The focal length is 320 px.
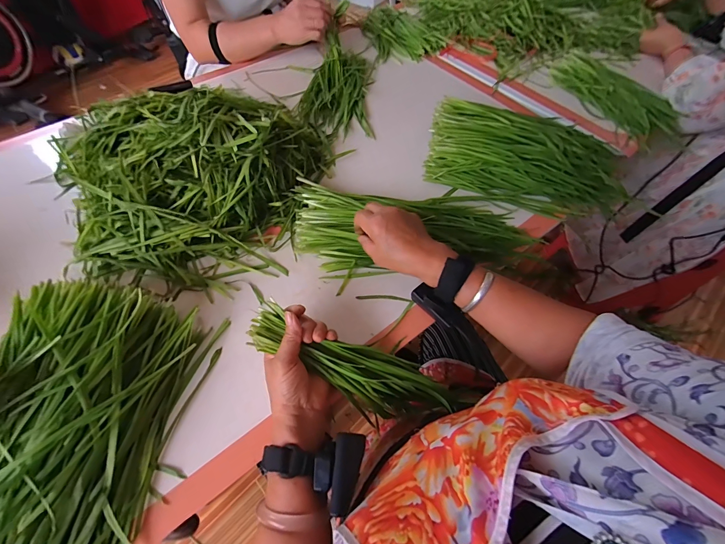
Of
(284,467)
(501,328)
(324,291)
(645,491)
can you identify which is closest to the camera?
(645,491)

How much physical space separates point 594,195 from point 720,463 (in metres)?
0.514

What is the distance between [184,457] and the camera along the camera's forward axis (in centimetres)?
35.8

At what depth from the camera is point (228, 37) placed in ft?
2.542

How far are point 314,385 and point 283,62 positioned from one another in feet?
2.630

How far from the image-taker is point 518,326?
362mm

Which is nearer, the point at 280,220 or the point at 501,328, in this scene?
the point at 501,328

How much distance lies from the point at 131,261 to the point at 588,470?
580mm

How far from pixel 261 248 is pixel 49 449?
31.7 centimetres

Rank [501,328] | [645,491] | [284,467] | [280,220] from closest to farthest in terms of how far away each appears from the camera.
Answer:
[645,491], [284,467], [501,328], [280,220]

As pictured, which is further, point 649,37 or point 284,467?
point 649,37

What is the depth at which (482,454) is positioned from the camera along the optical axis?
9.24 inches

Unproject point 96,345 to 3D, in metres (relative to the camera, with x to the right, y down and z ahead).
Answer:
(-0.295, 0.082, 0.358)

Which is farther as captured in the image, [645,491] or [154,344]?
[154,344]

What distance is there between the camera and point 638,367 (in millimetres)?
266

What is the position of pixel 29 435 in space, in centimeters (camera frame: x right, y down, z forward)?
(-32.1, 15.8, 31.2)

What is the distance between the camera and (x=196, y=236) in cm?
47.7

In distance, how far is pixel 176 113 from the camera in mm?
495

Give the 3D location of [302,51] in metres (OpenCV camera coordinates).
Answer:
(-0.153, -0.560, 0.818)

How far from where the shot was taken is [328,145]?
0.628m

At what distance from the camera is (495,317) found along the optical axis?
377 mm

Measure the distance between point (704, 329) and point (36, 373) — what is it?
200.0 centimetres

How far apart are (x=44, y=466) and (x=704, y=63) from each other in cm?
125.3
